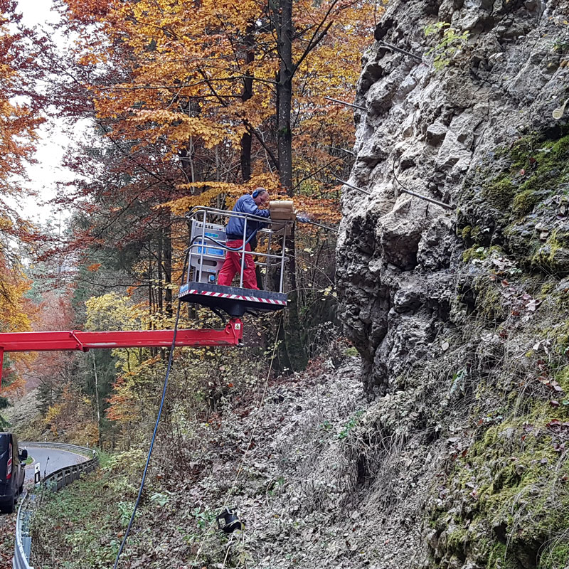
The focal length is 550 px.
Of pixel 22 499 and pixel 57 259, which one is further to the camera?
pixel 57 259

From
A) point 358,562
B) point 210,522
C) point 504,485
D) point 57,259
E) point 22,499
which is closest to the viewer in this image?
point 504,485

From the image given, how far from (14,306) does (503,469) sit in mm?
18945

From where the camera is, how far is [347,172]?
20578mm

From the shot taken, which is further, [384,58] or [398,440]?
[384,58]

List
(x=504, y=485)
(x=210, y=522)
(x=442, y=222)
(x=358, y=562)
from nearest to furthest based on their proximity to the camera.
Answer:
(x=504, y=485)
(x=358, y=562)
(x=442, y=222)
(x=210, y=522)

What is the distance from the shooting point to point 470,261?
6117mm

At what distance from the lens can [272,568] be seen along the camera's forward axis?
6.79 m

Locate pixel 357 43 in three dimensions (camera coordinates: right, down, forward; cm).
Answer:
(226, -749, 1709)

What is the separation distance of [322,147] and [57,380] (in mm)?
29251

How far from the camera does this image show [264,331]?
15219 millimetres

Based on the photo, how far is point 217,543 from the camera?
8.10m

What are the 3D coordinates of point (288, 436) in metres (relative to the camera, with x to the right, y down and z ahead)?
(0.07, 2.84, 10.30)

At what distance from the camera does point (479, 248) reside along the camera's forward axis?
5984mm

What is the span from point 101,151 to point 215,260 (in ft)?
53.0

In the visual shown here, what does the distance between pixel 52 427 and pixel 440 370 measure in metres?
38.6

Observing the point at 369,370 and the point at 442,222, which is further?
the point at 369,370

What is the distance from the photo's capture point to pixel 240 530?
791 centimetres

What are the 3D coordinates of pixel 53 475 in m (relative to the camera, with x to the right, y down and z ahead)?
(-7.49, 6.20, 17.89)

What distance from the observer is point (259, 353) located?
1517 centimetres

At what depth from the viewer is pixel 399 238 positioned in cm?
758

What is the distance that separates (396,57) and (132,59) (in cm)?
1226

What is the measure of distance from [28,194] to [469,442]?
19.1 metres
